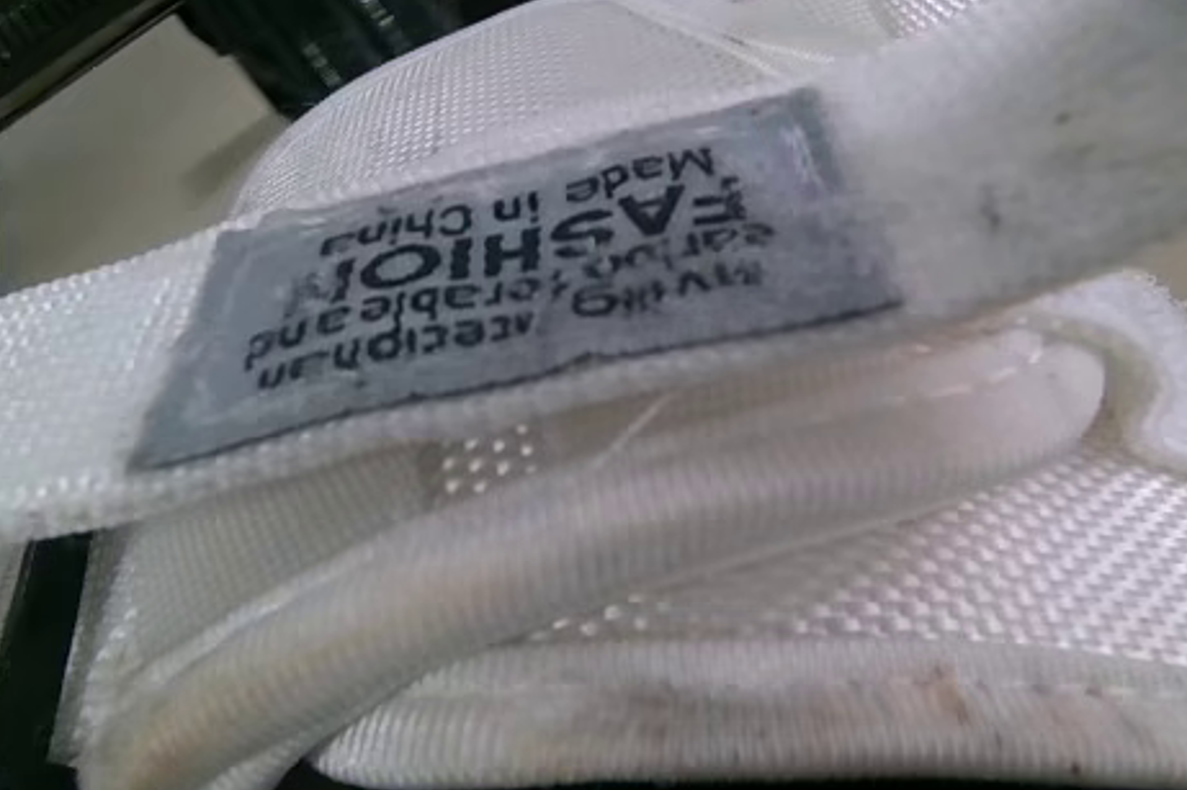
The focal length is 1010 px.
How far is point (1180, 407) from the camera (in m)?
0.066
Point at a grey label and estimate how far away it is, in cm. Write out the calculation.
Location: (699, 230)
Edge pixels: (178, 344), (853, 199)
Apparent span = √((853 - 178)² + (344 - 199)²) = 690 px
Actual span ≈ 4.3 cm
Depth = focal length × actual span / apparent span = 1010 × 4.3 / 690 = 6.3 cm
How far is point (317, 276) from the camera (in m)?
0.064
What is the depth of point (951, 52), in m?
0.062
